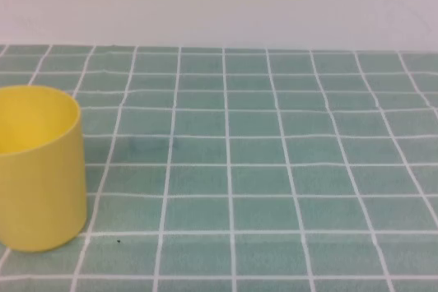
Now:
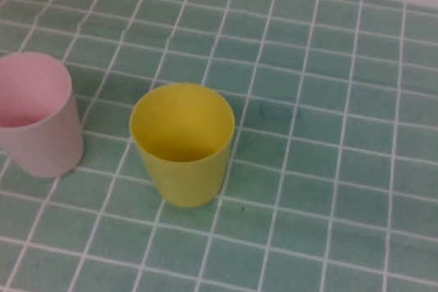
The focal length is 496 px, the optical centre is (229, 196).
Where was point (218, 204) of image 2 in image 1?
[85, 242]
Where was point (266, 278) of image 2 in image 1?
out of view
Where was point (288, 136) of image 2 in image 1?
[167, 164]
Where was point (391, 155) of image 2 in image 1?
[286, 164]
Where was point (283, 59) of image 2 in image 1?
[150, 102]
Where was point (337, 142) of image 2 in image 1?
[224, 162]
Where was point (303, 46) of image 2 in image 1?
[171, 89]
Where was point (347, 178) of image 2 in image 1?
[243, 191]
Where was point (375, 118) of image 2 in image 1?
[260, 136]
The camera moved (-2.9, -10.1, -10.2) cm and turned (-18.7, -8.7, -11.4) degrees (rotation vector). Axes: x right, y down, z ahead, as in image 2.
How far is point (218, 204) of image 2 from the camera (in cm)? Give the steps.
In image 1: (85, 242)
Lens distortion: small
Without the rotation = (85, 242) rotated by (18.7, 8.7, 11.4) degrees = (171, 57)
Shift in y = 57 − 204 = -147 px
Pixels from centre = 57 − 196 = -139 px
Depth = (focal length × move down − pixels from centre × move ahead) / shift = (496 × (-10.1) − (-139) × (-10.2)) / (-147) = (-5009.6 − 1417.8) / (-147) = -6427.4 / (-147) = 43.7 cm
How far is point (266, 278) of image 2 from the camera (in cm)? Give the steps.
In image 1: out of view, so can't triangulate
Depth ≈ 40.5 cm
